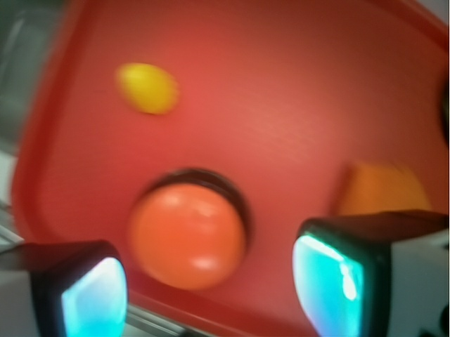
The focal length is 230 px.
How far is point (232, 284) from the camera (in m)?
0.192
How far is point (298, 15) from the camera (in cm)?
17.6
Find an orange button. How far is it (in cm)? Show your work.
Position in the image: (186, 236)
Edges: (163, 283), (210, 189)
Size in pixels = √((210 - 163)² + (283 - 189)²) = 105 px
True size ≈ 7.6 cm
Distance = focal length × true size / size in pixels = 230 × 7.6 / 105 = 16.6 cm
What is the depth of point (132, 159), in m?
0.187
